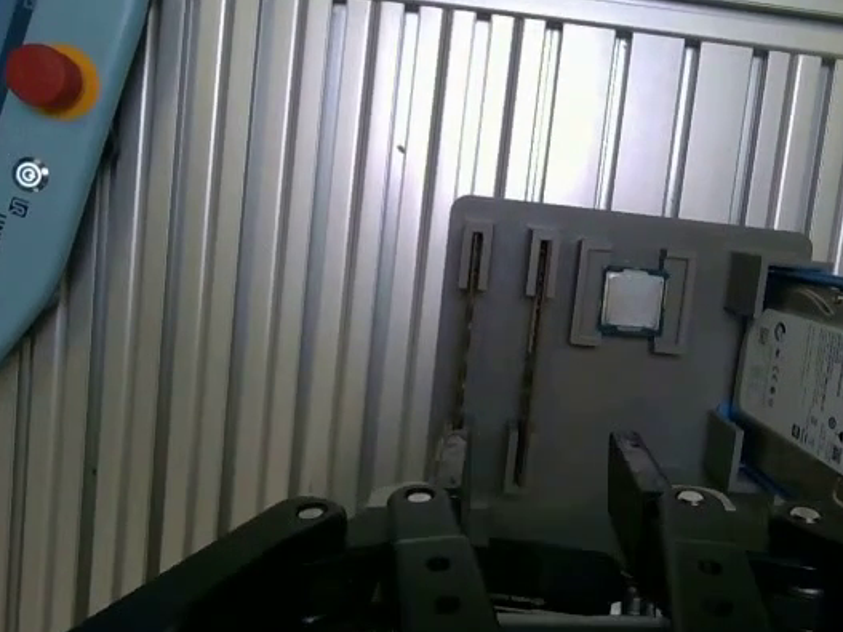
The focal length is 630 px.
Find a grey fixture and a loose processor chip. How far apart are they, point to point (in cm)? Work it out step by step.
Grey fixture: pixel (621, 415), depth ≈ 36.2 cm
Loose processor chip: pixel (629, 298), depth ≈ 34.5 cm
Difference in the image plane ≈ 6.8 cm
Depth difference = 36.2 - 34.5 = 1.7 cm
Total distance = sqrt(difference in the image plane^2 + depth difference^2) = sqrt(6.8^2 + 1.7^2) = 7.0 cm
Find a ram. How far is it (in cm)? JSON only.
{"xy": [528, 349], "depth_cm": 35.3}
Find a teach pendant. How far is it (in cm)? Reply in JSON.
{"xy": [45, 125], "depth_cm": 31.4}
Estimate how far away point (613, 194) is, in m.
0.36
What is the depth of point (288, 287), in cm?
35.9
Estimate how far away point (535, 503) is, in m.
0.36
